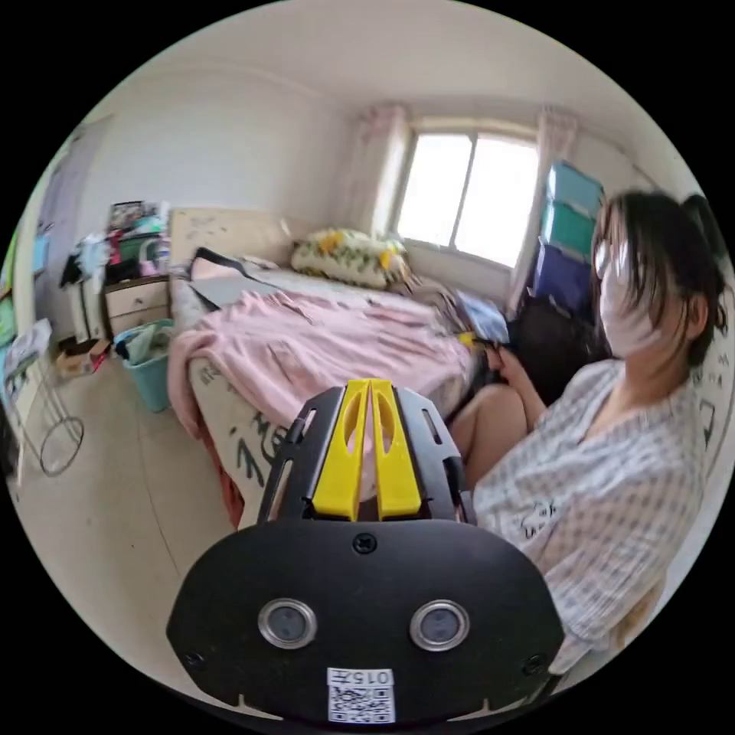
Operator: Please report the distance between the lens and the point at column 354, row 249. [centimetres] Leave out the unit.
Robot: 163
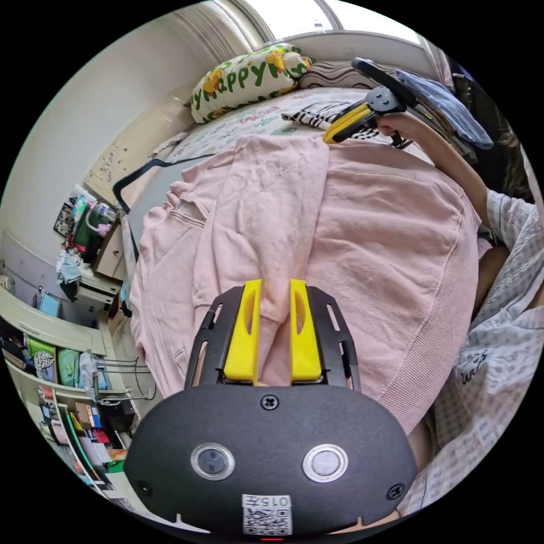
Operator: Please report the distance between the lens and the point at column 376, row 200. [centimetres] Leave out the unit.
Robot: 17
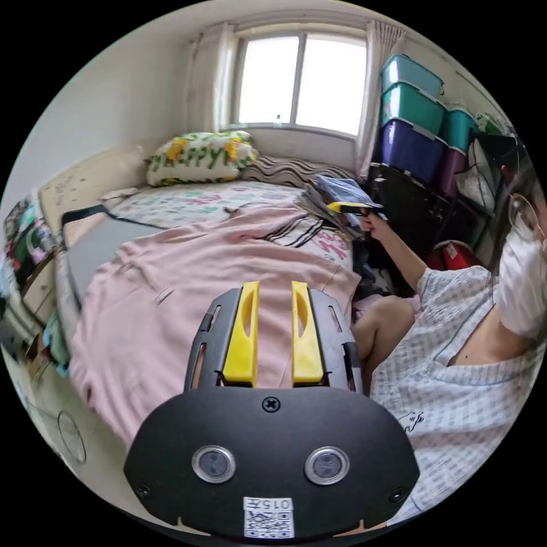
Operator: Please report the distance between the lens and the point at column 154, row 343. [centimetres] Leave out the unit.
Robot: 24
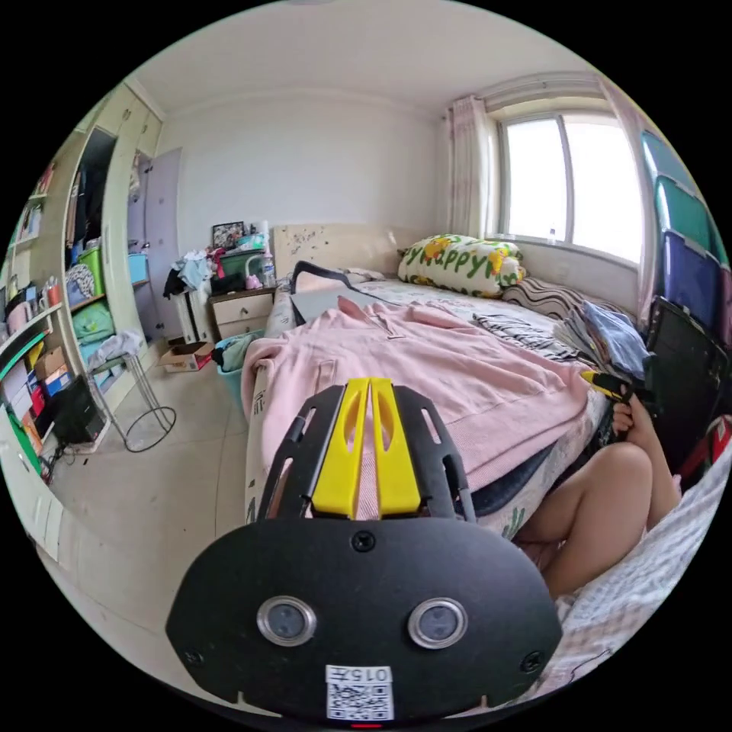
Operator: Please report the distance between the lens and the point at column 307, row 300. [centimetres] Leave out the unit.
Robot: 111
